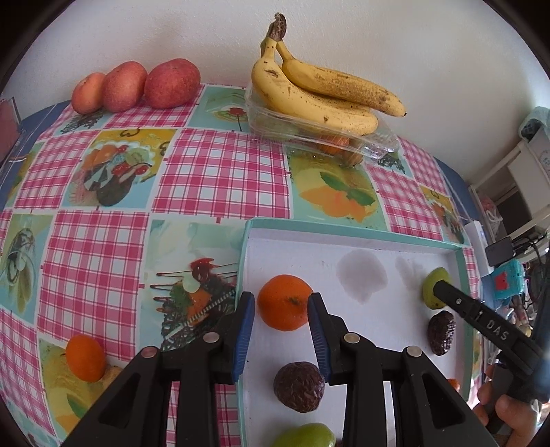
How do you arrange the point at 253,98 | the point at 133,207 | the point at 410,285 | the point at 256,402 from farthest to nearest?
the point at 410,285 > the point at 253,98 > the point at 133,207 > the point at 256,402

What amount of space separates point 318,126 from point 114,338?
0.254 metres

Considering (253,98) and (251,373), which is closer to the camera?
(251,373)

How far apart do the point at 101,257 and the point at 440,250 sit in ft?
1.218

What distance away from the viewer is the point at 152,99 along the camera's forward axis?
0.614ft

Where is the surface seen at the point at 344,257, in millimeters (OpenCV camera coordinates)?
(61, 14, 186)

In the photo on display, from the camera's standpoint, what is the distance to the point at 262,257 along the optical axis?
165 millimetres

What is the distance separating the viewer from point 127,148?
0.171m

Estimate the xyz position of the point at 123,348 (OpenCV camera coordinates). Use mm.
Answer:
(-117, 81, 113)

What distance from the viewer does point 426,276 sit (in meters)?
0.209

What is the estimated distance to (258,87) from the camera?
0.162 metres

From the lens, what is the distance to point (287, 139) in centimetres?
21.2

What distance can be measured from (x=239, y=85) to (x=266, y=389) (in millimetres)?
395

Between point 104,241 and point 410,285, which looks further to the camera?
point 410,285

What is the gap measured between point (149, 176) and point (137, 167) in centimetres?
2.1

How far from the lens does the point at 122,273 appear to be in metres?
0.133

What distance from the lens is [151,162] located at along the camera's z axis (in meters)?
0.174
